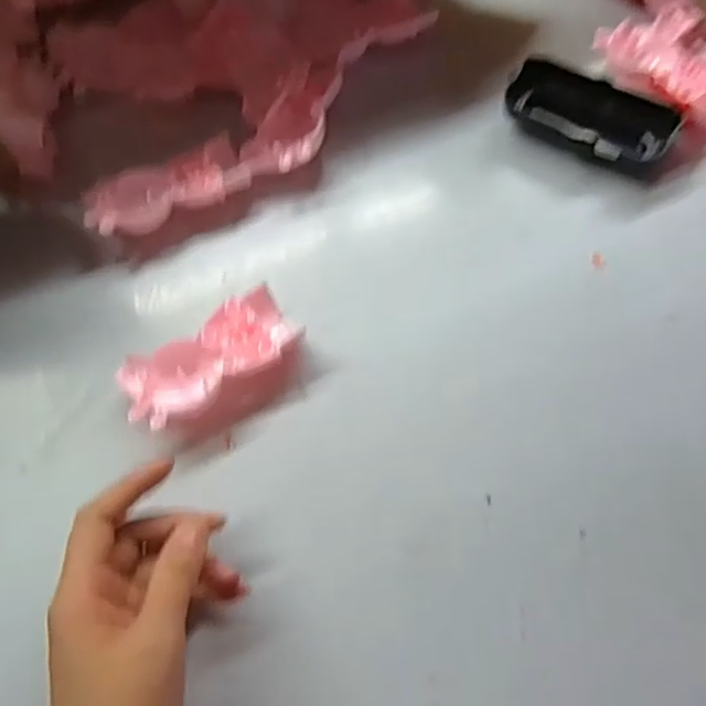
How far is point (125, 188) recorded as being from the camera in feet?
1.457

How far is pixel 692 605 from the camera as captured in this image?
334 millimetres

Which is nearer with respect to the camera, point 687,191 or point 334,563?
point 334,563

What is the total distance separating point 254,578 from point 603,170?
0.334 meters

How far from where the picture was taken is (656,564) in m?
0.342

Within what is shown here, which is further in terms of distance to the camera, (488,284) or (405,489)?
(488,284)

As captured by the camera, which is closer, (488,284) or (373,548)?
(373,548)

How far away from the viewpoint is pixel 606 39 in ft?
1.523

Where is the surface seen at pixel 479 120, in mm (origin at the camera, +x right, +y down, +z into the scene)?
(85, -157, 463)

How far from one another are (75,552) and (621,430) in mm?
278

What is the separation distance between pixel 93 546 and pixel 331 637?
0.126 meters

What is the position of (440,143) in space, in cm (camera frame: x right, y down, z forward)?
(5.9, -14.1, 46.2)

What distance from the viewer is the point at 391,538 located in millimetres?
361

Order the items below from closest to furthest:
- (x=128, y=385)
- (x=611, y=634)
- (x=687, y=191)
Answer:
(x=611, y=634) → (x=128, y=385) → (x=687, y=191)

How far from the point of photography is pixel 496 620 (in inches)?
13.46

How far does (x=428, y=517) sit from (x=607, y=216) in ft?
0.731

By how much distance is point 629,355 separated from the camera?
0.387 meters

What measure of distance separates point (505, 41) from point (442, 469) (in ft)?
1.061

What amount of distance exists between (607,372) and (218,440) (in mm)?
219

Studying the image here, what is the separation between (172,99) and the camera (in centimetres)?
47.0

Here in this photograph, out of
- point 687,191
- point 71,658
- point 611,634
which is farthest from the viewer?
point 687,191

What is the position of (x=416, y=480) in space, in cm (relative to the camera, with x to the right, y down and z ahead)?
(3.4, 6.9, 37.0)

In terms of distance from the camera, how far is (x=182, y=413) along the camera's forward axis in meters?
0.366
